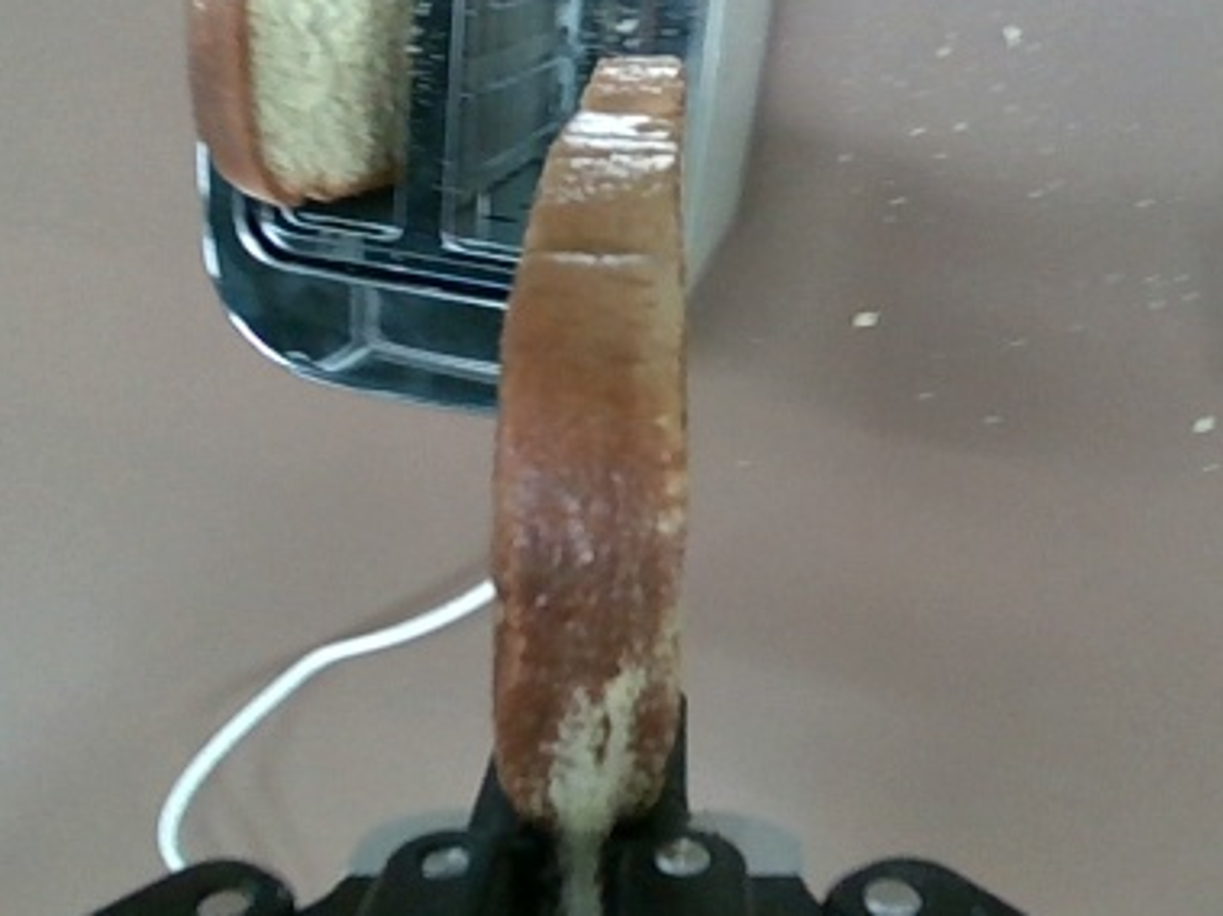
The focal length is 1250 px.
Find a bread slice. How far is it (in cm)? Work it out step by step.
Location: (592, 482)
Endpoints: (495, 544), (682, 550)
Span in the image = √((682 - 495)² + (550 - 544)²) = 187 px
True span ≈ 1.8 cm
Depth = focal length × true span / span in the image = 1250 × 1.8 / 187 = 12.0 cm
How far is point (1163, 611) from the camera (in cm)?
56.5
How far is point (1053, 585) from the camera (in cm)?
57.1
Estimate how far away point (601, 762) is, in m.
0.121
